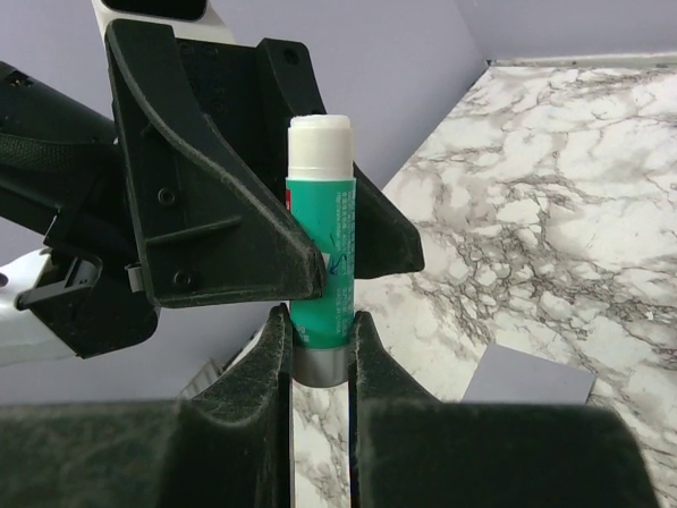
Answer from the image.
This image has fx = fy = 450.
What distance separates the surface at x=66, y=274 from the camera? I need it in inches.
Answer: 10.6 in
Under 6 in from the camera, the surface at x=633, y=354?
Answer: No
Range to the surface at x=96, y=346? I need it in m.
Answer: 0.280 m
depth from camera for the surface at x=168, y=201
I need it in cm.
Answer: 16.0 cm
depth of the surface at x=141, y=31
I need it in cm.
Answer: 15.5 cm
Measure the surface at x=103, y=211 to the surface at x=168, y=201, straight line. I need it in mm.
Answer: 115 mm
